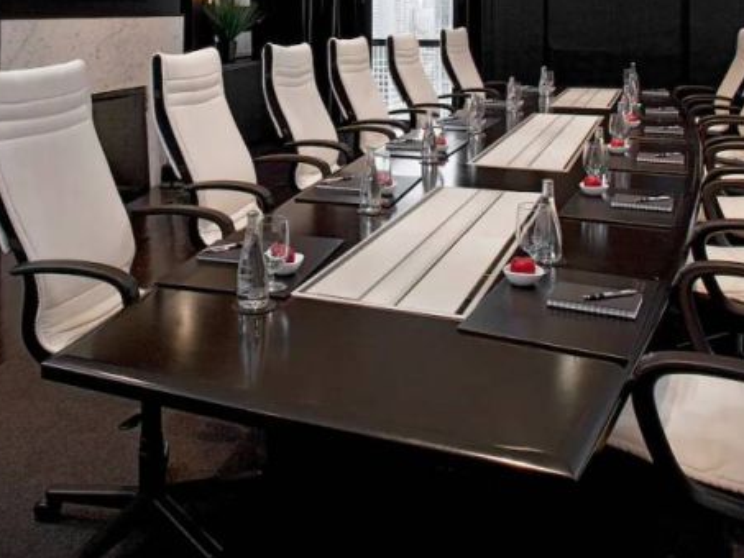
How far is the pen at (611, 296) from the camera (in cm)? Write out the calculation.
Edge pixels: (583, 298), (638, 291)
Physical size across the line of sight ≈ 10.5 cm
Apparent size = √((638 - 583)² + (298 - 291)²) = 55 px
Focal length ≈ 940 px
Distance = focal length · physical size / apparent size = 940 · 10.5 / 55 = 179.5 cm
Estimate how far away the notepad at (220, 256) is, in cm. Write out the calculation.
Edge pixels: (196, 255), (239, 258)
Physical size across the line of sight ≈ 9.6 cm
Apparent size = √((239 - 196)² + (258 - 255)²) = 43 px
Distance = focal length · physical size / apparent size = 940 · 9.6 / 43 = 209.9 cm
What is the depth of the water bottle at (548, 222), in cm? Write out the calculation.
Edge pixels: (544, 179), (548, 266)
Physical size across the line of sight ≈ 18.4 cm
Apparent size = √((548 - 544)² + (266 - 179)²) = 87 px
Distance = focal length · physical size / apparent size = 940 · 18.4 / 87 = 198.8 cm
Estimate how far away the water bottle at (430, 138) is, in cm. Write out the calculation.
Edge pixels: (428, 112), (430, 164)
Physical size across the line of sight ≈ 19.0 cm
Apparent size = √((430 - 428)² + (164 - 112)²) = 52 px
Distance = focal length · physical size / apparent size = 940 · 19.0 / 52 = 343.5 cm
